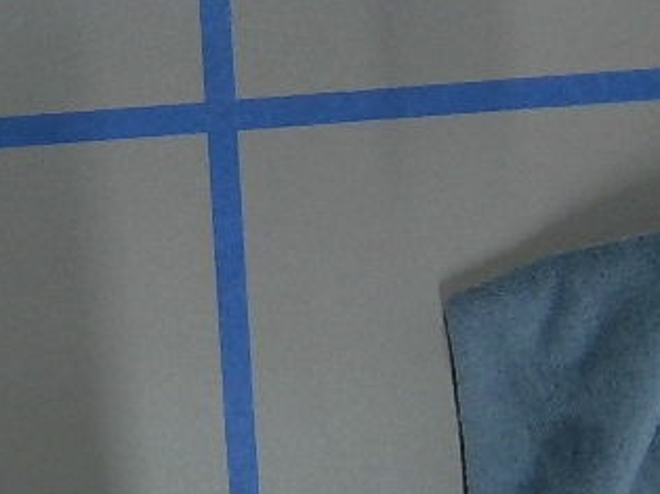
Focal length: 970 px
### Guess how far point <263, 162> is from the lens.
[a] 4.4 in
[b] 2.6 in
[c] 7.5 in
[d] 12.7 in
d

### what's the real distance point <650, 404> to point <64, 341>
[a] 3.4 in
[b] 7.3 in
b

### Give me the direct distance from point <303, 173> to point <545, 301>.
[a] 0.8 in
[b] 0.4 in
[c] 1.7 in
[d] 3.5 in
d

